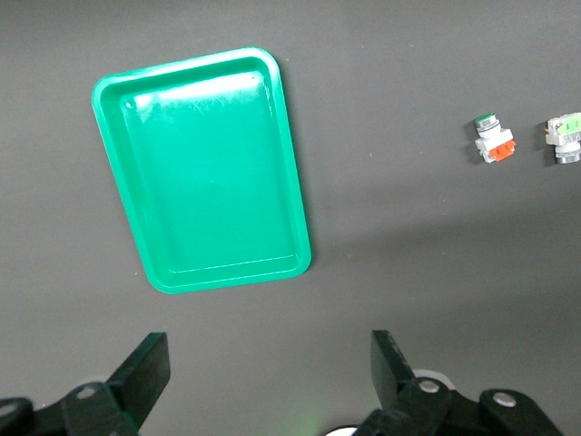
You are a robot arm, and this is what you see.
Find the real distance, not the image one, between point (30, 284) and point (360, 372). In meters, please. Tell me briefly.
Roughly 0.60 m.
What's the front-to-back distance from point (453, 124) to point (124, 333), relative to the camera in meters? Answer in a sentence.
That's about 0.13 m.
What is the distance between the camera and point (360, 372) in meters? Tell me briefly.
Looks like 0.63 m.
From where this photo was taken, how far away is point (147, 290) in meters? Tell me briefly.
0.60 m, roughly.
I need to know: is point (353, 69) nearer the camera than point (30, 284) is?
Yes
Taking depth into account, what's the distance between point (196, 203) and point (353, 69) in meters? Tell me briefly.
Close to 0.30 m.
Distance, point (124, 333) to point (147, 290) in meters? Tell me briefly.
Looks like 0.10 m.
